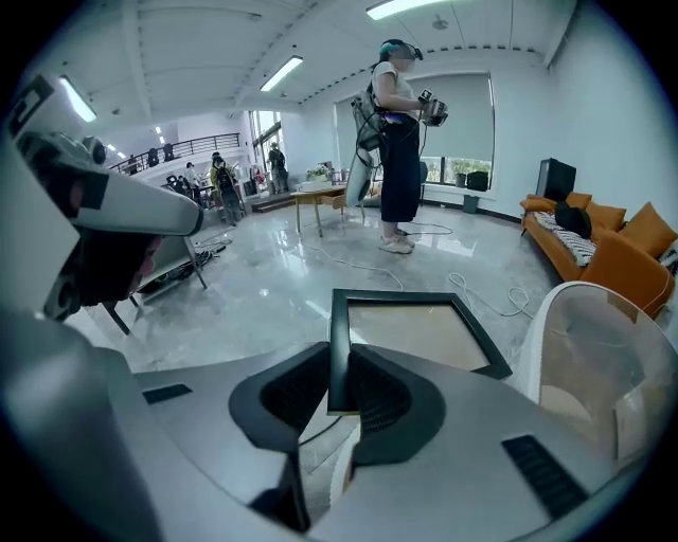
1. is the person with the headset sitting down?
No, they're standing.
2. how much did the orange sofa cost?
can't tell from a photo
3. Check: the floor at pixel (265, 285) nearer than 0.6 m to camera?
nope
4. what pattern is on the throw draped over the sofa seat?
black and white stripes
